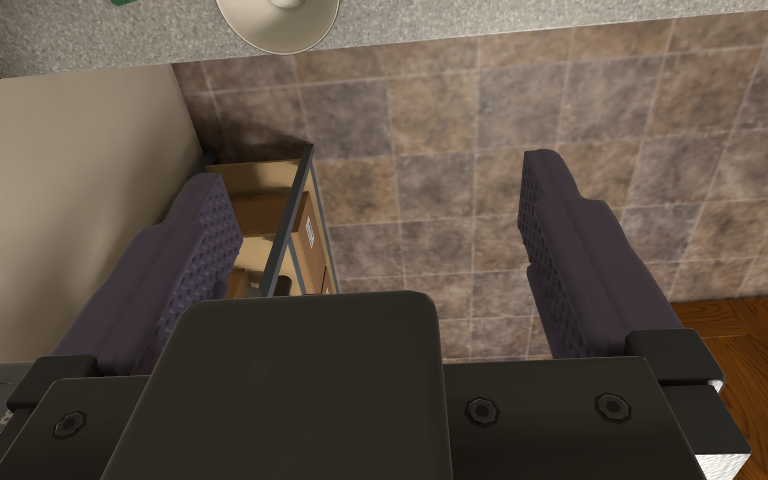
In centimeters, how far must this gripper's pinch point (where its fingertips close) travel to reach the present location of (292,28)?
54.0

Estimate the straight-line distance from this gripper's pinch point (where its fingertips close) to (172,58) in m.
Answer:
0.638

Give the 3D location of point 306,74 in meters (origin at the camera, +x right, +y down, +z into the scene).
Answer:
(-0.259, -0.553, 1.592)

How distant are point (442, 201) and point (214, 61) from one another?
95.8 cm

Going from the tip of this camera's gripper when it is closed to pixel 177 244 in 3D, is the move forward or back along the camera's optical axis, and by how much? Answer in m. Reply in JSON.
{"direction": "back", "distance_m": 0.034}

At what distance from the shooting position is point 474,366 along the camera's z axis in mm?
73

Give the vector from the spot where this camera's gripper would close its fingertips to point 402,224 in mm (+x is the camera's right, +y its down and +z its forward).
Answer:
(80, -50, 1808)

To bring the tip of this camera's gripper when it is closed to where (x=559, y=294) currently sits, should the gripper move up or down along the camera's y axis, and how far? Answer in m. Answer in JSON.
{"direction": "down", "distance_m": 0.027}

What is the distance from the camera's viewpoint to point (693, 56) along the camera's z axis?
5.018 feet

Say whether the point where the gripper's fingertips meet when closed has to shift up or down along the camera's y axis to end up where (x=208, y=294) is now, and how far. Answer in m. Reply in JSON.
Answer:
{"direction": "down", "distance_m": 0.030}

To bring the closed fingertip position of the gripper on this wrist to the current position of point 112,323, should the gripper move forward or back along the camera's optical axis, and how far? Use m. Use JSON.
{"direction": "back", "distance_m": 0.057}

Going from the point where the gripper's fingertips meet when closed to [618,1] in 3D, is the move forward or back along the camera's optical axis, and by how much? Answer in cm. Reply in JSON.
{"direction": "forward", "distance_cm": 45.5}

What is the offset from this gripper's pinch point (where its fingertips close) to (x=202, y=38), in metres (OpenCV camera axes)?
(-0.245, -0.262, 0.495)

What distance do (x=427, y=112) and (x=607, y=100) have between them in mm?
612

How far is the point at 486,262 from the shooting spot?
6.832 feet

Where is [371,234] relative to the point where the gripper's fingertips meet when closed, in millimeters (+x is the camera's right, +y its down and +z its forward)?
(-49, -9, 1843)

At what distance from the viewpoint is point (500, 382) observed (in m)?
0.070

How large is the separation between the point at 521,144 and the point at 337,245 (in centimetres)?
84.9

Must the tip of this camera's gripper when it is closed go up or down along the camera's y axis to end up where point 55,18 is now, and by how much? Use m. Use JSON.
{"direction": "up", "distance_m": 0.284}

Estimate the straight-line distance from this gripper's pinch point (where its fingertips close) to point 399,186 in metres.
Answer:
1.708
